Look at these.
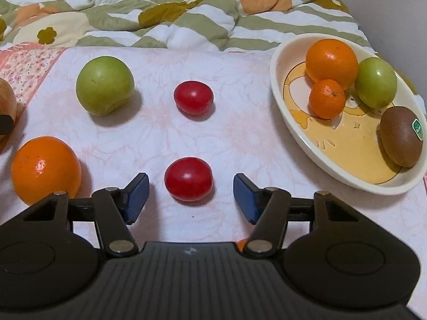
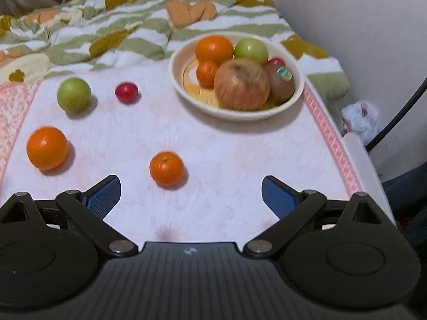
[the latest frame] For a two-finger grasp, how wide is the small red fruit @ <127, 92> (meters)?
The small red fruit @ <127, 92> is roughly 0.034 m across.
